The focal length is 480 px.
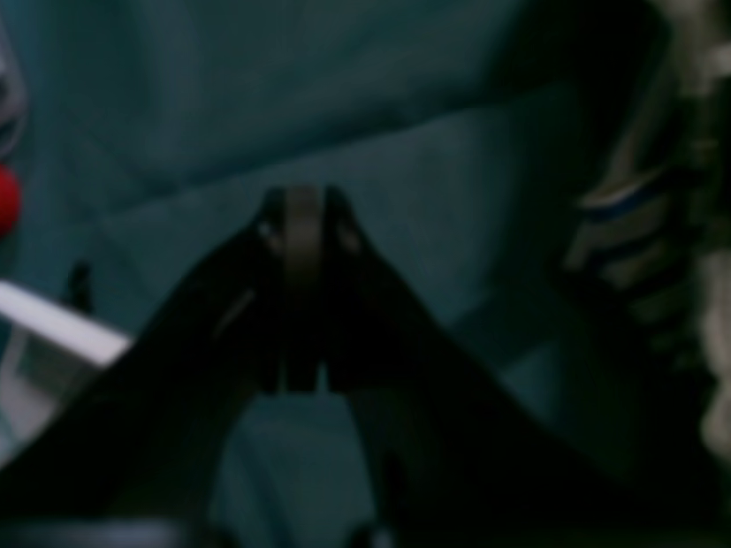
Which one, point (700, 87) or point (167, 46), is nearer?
point (700, 87)

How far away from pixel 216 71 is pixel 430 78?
10.5 centimetres

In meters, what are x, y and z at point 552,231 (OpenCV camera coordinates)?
(0.074, -0.017, 0.204)

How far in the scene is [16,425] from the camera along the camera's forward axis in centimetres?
23.3

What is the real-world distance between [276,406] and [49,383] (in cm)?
12.3

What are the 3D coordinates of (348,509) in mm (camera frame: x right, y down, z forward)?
(-8, 102, 211)

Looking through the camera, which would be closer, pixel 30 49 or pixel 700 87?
pixel 700 87

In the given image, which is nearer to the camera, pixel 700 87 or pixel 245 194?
pixel 700 87

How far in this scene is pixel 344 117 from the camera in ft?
0.719

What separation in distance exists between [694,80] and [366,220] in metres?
0.121

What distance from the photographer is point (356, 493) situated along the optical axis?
210 mm

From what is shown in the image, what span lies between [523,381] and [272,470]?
115mm

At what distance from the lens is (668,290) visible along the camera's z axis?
0.622 feet

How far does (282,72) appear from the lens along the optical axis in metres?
0.224

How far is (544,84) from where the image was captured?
0.207m

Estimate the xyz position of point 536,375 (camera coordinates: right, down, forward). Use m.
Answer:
(0.067, 0.040, 0.203)

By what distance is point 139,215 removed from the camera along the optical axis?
0.232 metres

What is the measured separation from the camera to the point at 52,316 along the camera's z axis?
0.208 m

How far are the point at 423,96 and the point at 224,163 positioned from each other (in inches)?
3.85

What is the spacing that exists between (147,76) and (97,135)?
41 millimetres

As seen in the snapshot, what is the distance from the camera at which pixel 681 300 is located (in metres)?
0.189
